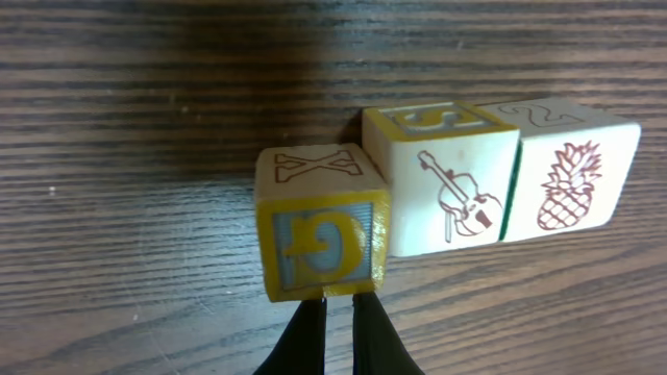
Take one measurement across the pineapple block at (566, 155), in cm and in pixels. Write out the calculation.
Physical size ~ 3.7 cm
Opposite edges: (557, 99), (578, 229)
Size in the image = sqrt((578 - 557)**2 + (229 - 99)**2) = 132 px
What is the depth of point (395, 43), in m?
0.089
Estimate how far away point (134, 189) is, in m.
0.095
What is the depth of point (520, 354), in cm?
16.4
